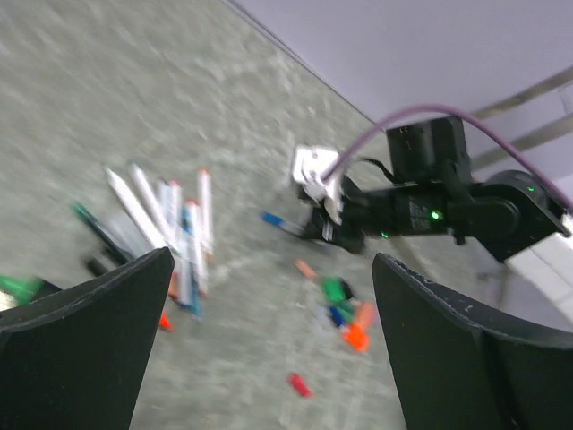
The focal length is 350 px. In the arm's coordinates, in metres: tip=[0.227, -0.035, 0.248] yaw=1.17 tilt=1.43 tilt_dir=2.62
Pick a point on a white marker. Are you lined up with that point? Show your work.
White marker: pixel (206, 202)
Going straight down, the gripper lands at: (111, 334)
Error right in the picture ≈ 0.066 m
Error up in the picture ≈ 0.158 m
Picture right, in the arm's axes = (cos(yaw), sin(yaw)) = (cos(1.17), sin(1.17)) = (0.390, 0.921)
Picture up, in the arm's axes = (-sin(yaw), cos(yaw)) = (-0.921, 0.390)
Move = error right × picture right + error up × picture up = 0.066 × (0.390, 0.921) + 0.158 × (-0.921, 0.390) = (-0.120, 0.122) m
New position = tip + move = (0.227, -0.035) + (-0.120, 0.122) = (0.107, 0.087) m
Distance to move = √((-0.120)² + 0.122²) = 0.171 m
Lined up (within 0.02 m)? 0.171 ≥ 0.02, so no
